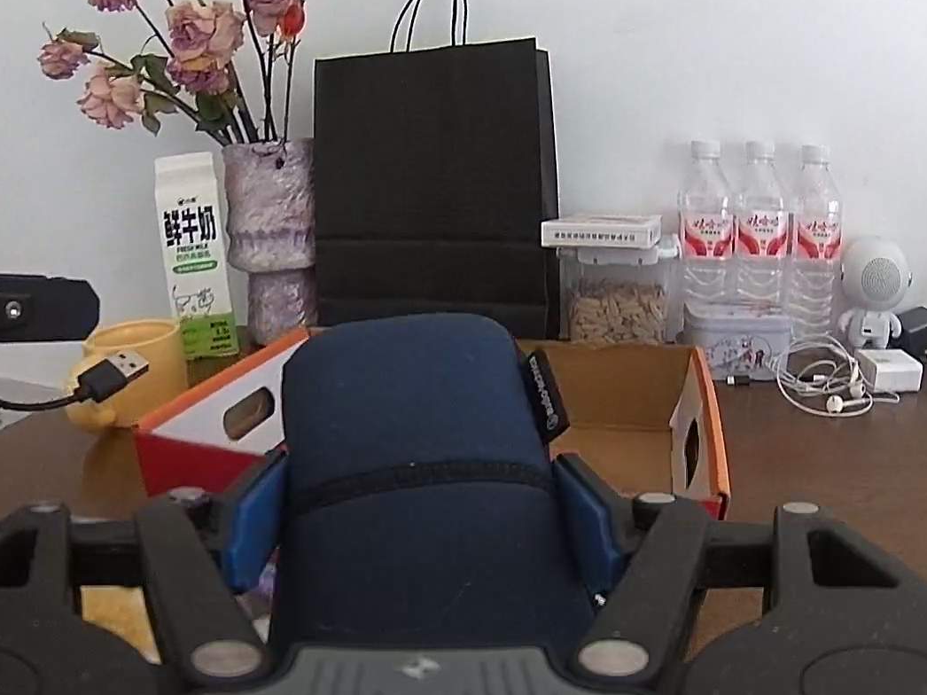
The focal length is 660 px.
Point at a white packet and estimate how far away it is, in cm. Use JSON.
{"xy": [188, 191], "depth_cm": 69.2}
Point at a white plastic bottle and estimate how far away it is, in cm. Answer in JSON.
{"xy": [764, 211], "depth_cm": 61.3}
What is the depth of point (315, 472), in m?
0.122
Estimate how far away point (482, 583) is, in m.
0.101
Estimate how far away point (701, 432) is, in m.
0.357
